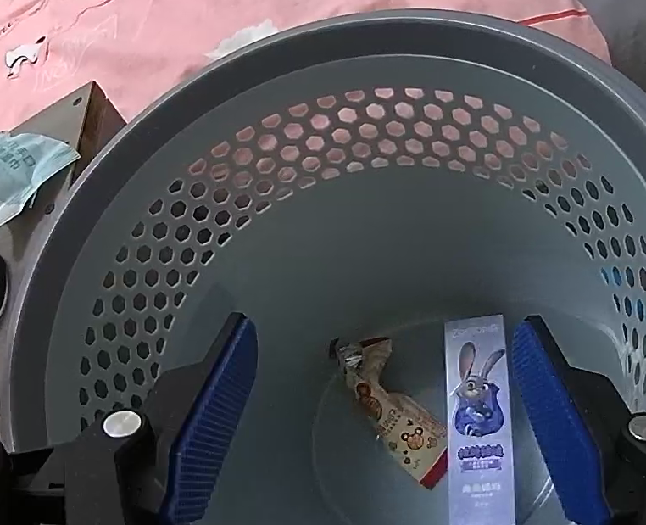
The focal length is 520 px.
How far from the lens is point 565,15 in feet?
1.232

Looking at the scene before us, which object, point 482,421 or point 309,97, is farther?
point 482,421

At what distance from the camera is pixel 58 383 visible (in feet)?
0.648

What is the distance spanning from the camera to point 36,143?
0.911 feet

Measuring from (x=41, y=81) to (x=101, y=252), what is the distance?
42.5 cm

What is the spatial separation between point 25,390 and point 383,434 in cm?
24.4

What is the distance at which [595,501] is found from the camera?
2.49 inches

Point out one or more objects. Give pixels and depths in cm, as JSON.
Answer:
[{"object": "grey perforated basket", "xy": [386, 32], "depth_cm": 20.2}, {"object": "purple rabbit-print box", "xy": [479, 422], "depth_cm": 32.1}]

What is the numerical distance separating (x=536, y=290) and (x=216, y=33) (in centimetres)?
35.5

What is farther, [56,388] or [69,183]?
[69,183]

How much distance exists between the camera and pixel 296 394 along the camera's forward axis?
38.4 cm

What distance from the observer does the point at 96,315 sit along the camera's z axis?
22.6cm

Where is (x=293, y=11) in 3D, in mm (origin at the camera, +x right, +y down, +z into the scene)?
(-30, -221, 426)

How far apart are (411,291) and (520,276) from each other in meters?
0.090

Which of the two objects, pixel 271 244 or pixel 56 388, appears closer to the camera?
pixel 56 388

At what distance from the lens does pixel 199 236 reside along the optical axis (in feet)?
0.891

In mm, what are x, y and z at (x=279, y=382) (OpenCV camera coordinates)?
(-32, 86, 367)

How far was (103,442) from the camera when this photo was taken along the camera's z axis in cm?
7.4
